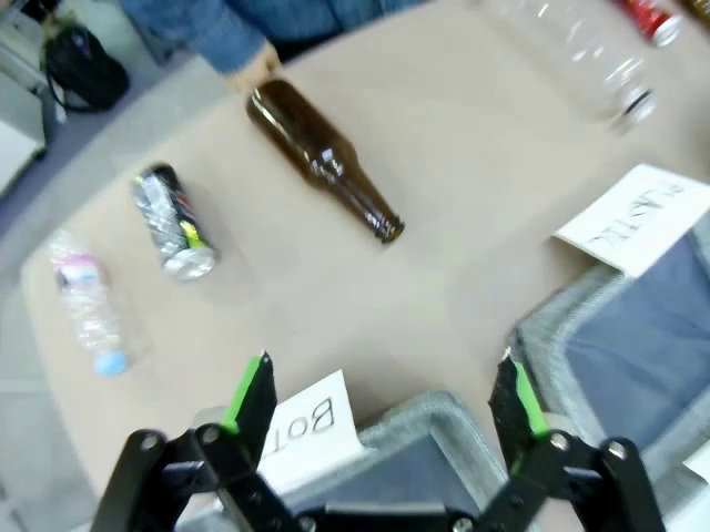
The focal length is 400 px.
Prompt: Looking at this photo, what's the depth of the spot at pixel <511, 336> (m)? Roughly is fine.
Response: ~0.33 m

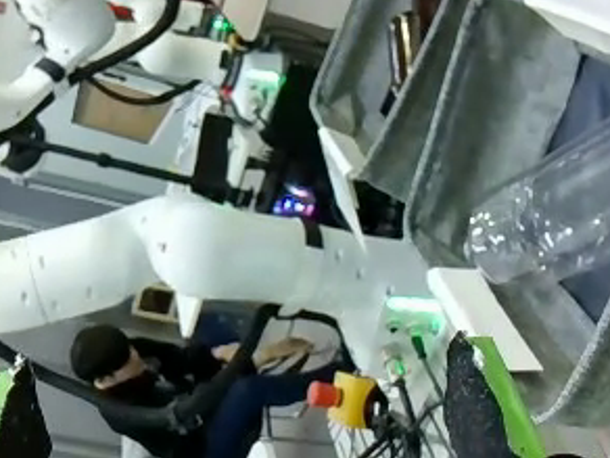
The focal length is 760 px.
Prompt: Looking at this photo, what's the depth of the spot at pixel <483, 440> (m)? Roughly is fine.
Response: ~0.13 m

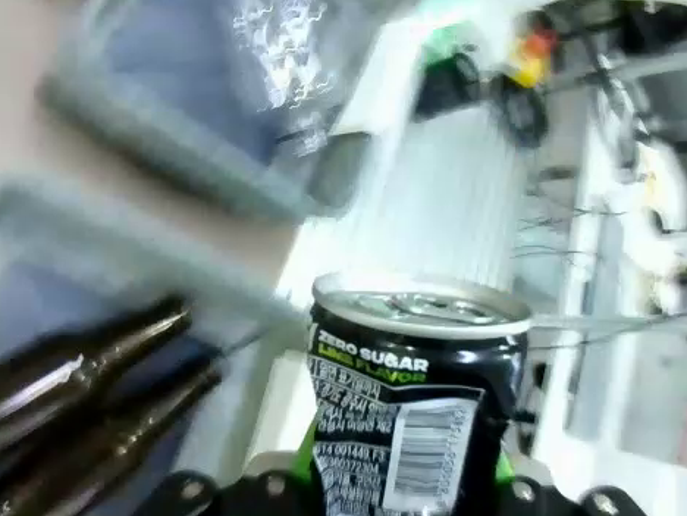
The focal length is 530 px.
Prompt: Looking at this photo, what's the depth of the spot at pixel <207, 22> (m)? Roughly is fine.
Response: ~0.40 m

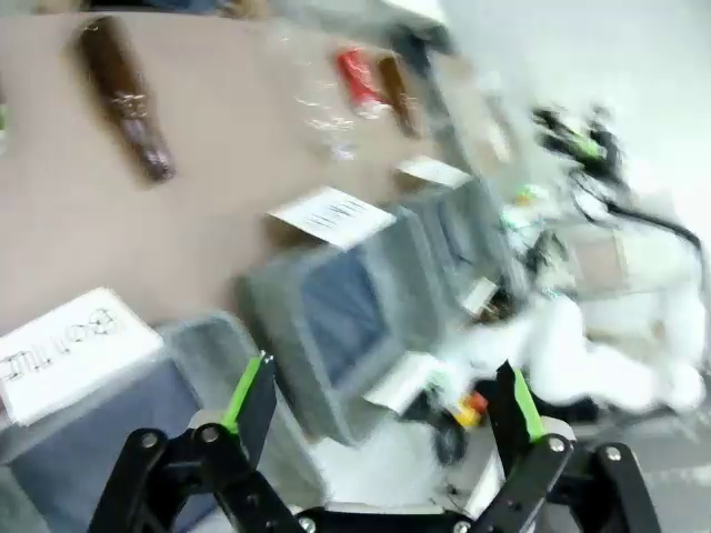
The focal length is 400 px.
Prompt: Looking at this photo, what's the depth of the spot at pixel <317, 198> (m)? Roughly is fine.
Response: ~0.52 m

